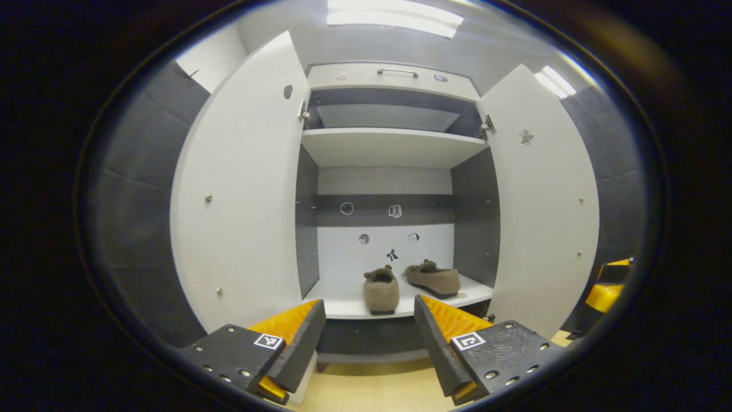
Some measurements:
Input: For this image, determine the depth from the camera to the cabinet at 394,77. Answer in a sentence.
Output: Measured from the camera, the cabinet at 394,77 is 38.6 cm away.
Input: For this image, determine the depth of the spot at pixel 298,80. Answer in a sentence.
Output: Measured from the camera, the spot at pixel 298,80 is 27.2 cm away.
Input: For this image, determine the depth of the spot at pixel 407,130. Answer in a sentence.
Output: Measured from the camera, the spot at pixel 407,130 is 39.1 cm away.
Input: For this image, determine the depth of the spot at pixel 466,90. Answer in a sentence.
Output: Measured from the camera, the spot at pixel 466,90 is 39.4 cm away.
